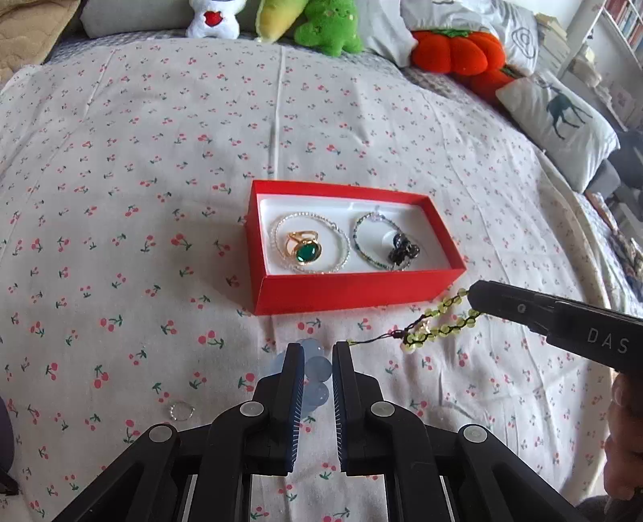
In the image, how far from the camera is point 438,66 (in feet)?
2.22

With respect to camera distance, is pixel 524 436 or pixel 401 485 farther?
pixel 524 436

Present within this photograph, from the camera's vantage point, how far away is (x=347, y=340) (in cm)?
23.7

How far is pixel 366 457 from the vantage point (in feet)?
0.21

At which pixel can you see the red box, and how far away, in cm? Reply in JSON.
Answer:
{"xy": [346, 291], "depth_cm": 22.2}

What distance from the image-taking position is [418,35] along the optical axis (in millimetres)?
671

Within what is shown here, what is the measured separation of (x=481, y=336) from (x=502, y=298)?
157 millimetres

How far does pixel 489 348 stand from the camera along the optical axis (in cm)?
27.2

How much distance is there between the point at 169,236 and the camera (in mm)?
230

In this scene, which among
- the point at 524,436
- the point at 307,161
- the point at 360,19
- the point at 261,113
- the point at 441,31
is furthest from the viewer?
the point at 441,31

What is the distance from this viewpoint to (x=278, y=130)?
1.137 feet

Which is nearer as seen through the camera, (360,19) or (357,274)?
(357,274)

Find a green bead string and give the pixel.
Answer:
(436,323)

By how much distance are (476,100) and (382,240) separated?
0.74 m

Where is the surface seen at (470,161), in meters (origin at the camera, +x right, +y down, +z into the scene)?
(0.278, -0.204, 0.477)

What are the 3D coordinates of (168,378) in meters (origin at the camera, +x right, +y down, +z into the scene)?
(-0.108, 0.077, 0.179)

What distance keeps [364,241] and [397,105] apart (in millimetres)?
344

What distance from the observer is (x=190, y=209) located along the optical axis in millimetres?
251

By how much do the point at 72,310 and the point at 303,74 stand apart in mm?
456
